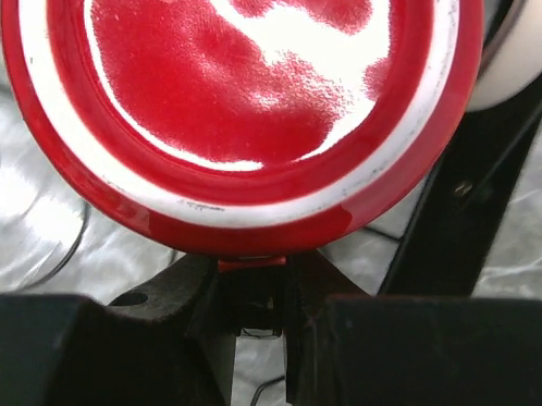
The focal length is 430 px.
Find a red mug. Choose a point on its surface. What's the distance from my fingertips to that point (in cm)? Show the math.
Where the fingertips would meet: pixel (260, 222), depth: about 14.9 cm
Red mug: pixel (242, 78), depth: about 8.3 cm
Forward = object depth - fingertip depth = 8.3 - 14.9 = -6.6 cm
Right of the fingertips: about -0.1 cm
Down from the fingertips: about -3.6 cm
Distance = sqrt(forward^2 + right^2 + down^2) = sqrt((-6.6)^2 + (-0.1)^2 + (-3.6)^2) = 7.5 cm
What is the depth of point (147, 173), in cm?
8.0
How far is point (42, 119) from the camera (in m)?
0.08
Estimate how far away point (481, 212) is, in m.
0.14
